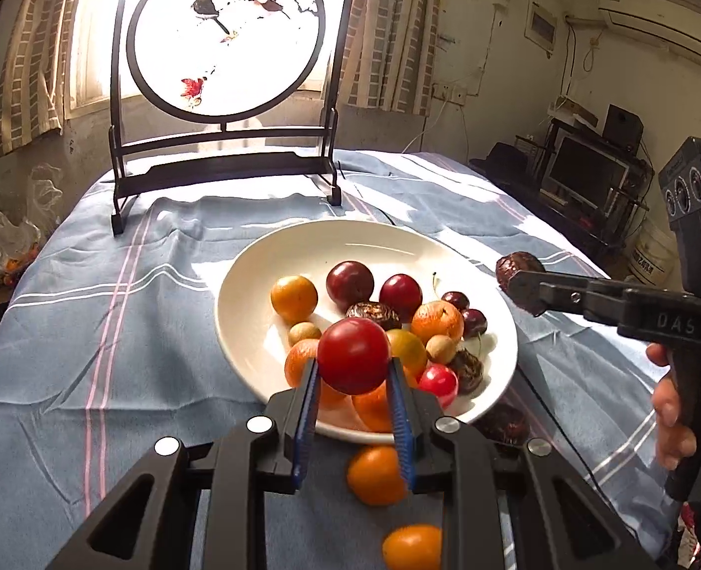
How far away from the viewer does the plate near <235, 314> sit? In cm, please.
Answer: 22.6cm
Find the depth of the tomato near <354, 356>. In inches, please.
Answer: 4.2in
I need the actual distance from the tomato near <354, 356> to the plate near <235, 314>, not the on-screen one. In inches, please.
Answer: 5.9in
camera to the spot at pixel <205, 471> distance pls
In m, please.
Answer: 0.061m
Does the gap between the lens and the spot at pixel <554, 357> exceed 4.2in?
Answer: yep
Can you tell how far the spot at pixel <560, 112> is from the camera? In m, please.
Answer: 1.088m
